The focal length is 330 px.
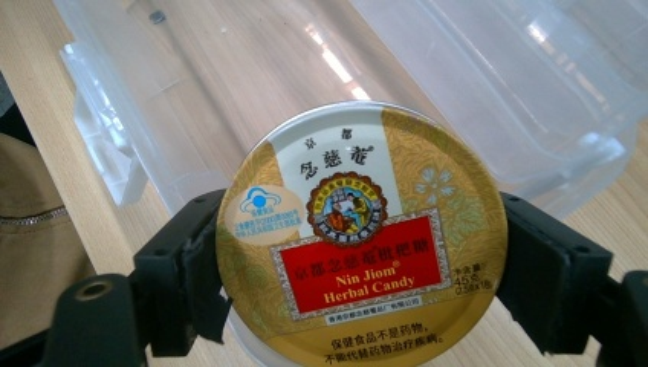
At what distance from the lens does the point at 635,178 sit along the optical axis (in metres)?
0.239

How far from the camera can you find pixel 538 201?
0.772 feet

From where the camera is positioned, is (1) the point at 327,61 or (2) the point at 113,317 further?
(1) the point at 327,61

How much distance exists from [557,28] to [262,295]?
0.325 m

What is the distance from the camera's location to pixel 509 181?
0.782ft

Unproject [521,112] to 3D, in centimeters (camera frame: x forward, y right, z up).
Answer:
(25.3, 15.2, 5.4)

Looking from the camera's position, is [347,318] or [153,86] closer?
[347,318]

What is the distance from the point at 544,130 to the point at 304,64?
7.50 inches

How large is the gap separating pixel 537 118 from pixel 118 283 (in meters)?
0.285

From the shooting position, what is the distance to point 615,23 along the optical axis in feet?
0.893

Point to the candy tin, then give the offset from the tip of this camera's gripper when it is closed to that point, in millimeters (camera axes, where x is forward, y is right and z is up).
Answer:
[359, 236], offset (-45, -1, -4)

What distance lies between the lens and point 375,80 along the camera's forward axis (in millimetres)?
260

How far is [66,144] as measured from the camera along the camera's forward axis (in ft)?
0.828

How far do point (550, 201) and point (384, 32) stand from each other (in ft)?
0.590

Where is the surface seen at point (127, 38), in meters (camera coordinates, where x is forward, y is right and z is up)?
(0.274, -0.163, 0.120)

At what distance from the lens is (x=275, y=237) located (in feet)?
0.224

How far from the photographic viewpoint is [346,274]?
70 mm

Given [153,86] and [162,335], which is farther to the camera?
[153,86]
